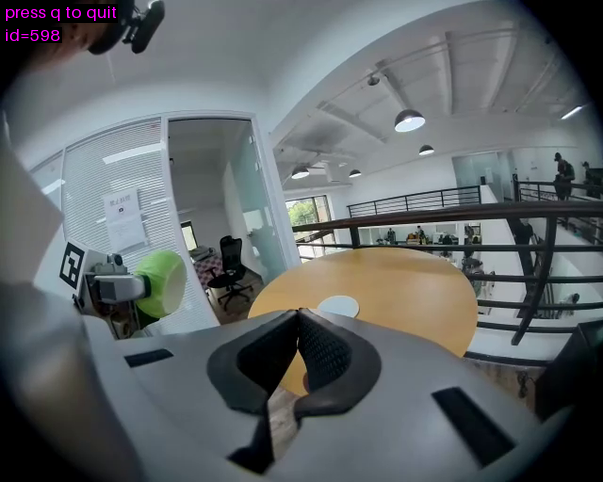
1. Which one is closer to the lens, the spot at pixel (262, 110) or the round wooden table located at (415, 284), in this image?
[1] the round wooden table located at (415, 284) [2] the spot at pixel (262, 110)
[1]
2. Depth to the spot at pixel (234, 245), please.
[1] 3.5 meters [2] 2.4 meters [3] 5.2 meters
[2]
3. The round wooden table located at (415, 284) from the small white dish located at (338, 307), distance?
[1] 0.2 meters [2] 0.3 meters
[2]
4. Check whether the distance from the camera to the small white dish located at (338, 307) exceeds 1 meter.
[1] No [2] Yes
[1]
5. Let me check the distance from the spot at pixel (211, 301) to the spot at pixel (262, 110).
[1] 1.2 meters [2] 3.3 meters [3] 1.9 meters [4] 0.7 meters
[2]
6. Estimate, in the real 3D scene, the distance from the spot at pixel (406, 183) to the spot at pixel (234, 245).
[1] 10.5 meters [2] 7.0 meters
[2]
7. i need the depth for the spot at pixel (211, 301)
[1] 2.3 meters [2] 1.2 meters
[1]
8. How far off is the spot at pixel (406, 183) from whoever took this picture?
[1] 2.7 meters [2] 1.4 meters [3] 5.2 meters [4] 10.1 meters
[3]
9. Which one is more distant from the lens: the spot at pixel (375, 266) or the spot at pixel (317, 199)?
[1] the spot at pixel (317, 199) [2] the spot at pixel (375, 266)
[1]
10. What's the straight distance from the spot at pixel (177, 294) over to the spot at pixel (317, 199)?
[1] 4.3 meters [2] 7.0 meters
[2]
